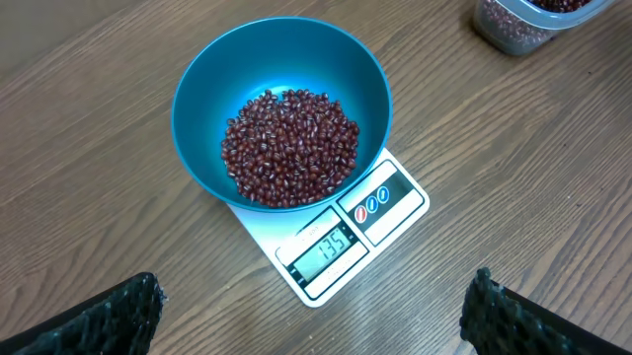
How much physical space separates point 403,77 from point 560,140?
7.06 inches

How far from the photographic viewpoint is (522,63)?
0.37 metres

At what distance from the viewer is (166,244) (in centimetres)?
31.4

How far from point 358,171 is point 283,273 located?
0.369 ft

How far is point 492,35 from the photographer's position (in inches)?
14.01

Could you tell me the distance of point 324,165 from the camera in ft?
0.91

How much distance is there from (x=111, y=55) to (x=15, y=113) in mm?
124

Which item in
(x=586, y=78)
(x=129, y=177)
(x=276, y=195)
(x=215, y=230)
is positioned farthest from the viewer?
(x=586, y=78)

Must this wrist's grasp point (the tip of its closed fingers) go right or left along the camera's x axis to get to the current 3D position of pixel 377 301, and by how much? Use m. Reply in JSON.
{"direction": "right", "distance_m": 0.056}

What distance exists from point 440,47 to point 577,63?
15.6 cm

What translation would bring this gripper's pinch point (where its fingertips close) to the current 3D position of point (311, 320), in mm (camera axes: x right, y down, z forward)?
(-5, 95, 193)

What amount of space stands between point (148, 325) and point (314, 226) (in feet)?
0.69

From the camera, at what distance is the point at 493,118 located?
34.8 centimetres

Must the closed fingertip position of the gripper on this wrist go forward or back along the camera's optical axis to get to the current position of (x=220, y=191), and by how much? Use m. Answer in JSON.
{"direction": "forward", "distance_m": 0.151}

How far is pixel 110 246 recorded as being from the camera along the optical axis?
31.5 centimetres

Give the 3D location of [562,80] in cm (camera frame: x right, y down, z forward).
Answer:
(27.8, -11.2, 36.0)

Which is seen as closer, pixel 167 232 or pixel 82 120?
pixel 167 232

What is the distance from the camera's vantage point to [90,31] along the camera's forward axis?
1.320 feet

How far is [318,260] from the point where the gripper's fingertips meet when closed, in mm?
198

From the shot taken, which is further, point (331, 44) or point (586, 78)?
point (586, 78)

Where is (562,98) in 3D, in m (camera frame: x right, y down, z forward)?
(0.272, -0.089, 0.353)

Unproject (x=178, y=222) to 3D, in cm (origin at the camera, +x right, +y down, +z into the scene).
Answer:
(-14.0, 4.4, 32.1)

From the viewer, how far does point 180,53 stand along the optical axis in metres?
0.39

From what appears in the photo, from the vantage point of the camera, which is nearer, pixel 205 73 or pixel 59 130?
pixel 205 73

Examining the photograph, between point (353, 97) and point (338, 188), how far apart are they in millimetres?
90

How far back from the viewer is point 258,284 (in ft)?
0.98

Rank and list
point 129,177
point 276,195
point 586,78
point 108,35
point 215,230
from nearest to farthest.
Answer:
1. point 276,195
2. point 215,230
3. point 129,177
4. point 586,78
5. point 108,35
